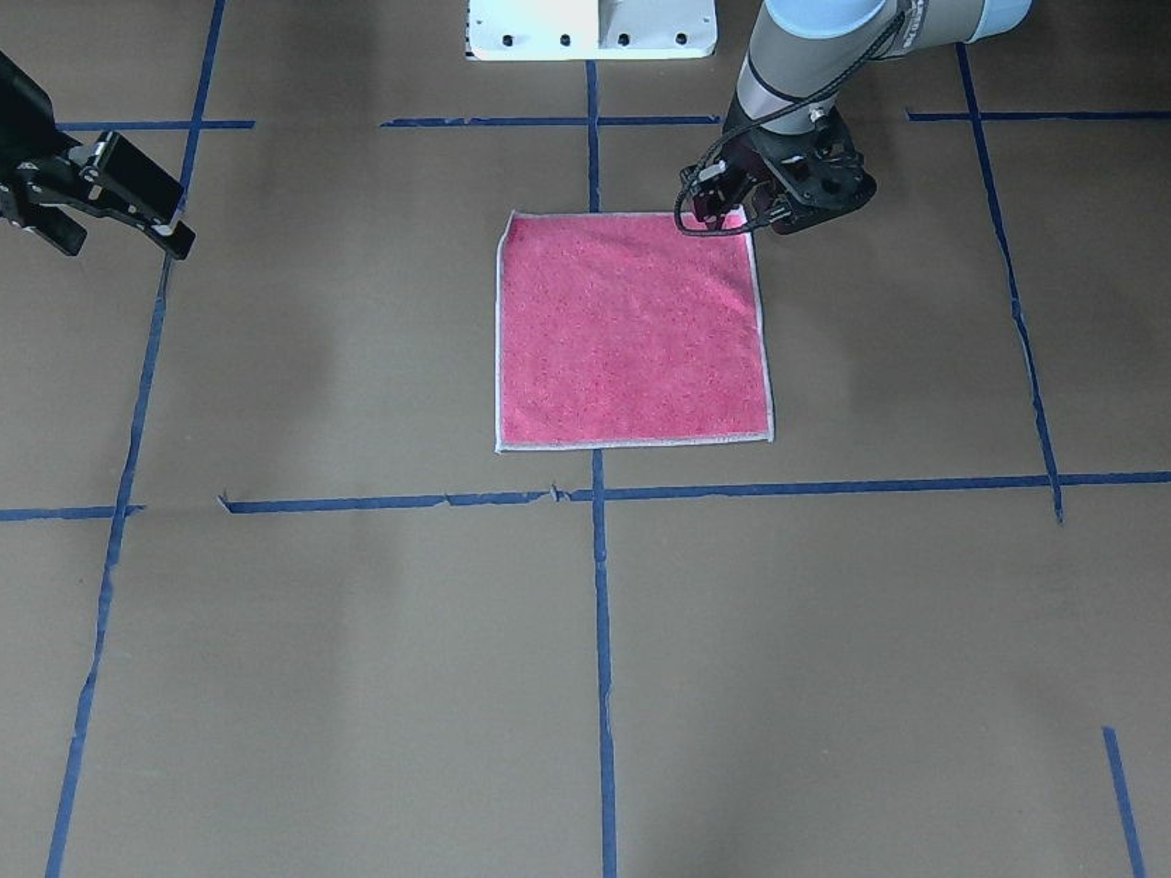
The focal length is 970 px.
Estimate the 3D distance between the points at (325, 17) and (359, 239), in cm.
28.3
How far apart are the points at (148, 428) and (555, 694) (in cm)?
42.3
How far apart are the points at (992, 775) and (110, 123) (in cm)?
100.6
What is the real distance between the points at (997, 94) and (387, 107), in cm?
63.8
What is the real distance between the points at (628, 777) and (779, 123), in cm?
51.0
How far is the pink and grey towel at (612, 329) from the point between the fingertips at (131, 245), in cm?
39.4
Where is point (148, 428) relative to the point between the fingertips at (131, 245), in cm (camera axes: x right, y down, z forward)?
-8.3, 13.4, 17.8
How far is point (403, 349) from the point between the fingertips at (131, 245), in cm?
26.0
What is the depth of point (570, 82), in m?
1.013
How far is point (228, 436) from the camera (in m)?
0.843
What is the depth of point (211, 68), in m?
1.006
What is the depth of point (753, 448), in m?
0.854
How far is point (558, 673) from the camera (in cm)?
77.5
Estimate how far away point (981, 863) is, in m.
0.730
